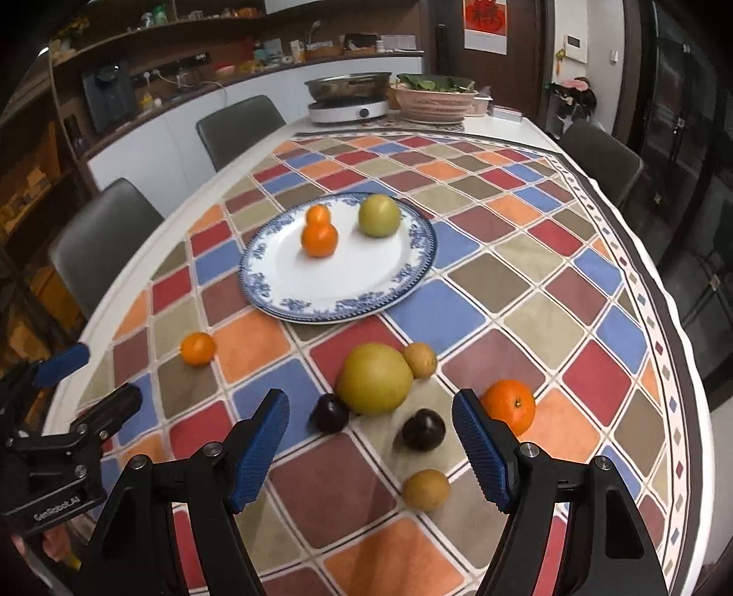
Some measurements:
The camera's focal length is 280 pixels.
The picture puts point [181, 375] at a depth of 22.4 centimetres.
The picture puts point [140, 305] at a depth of 29.0 centimetres.
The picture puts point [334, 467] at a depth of 17.3 centimetres.
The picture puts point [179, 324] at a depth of 26.3 centimetres.
